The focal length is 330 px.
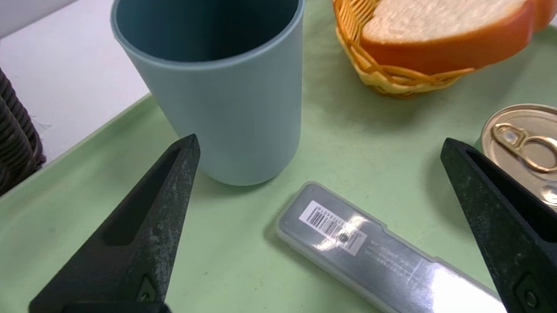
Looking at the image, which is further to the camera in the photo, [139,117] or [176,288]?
[139,117]

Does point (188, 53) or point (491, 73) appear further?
point (491, 73)

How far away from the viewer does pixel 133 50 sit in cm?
11.0

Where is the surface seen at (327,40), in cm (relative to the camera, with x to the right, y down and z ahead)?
(4.0, -9.5, 26.3)

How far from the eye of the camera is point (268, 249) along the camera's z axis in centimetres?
17.8

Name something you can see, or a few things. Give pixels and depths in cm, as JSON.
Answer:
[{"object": "grey case", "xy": [390, 263], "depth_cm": 15.5}, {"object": "blue cup", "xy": [224, 69], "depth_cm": 10.6}, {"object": "tin can", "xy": [552, 158], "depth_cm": 15.8}]

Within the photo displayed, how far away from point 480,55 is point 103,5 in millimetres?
320

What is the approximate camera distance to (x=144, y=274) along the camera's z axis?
0.077 meters

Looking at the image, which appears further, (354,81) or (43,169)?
(354,81)

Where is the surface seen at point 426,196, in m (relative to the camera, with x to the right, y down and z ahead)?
(0.087, 0.023, 0.187)

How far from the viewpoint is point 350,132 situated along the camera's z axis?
0.214m

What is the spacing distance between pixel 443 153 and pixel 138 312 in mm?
109

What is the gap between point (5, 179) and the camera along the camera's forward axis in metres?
0.190

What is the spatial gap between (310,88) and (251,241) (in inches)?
4.63

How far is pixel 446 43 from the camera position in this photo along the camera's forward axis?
0.521 ft

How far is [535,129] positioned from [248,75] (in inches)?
6.21

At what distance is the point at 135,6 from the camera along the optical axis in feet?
0.436

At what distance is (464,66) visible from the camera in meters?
0.161
